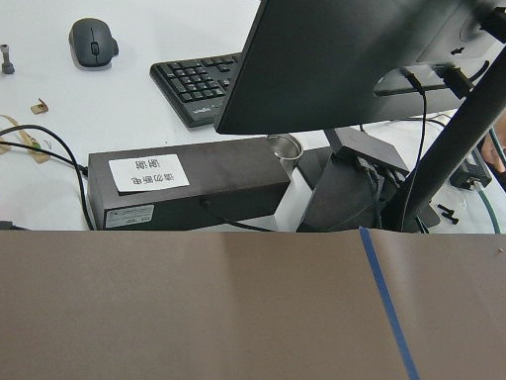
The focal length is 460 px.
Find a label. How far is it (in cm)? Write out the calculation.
Location: (135, 215)
Endpoints: (105, 220), (152, 212)
Span in pixels = √((152 - 105)² + (220 - 212)²) = 48 px
True span ≈ 5.0 cm
Distance = focal length · true span / span in pixels = 460 · 5.0 / 48 = 47.9 cm
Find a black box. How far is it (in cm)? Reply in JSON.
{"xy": [239, 177], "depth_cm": 54.4}
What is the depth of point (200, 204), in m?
0.523
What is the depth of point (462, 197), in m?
0.739
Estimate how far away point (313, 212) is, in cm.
58.1
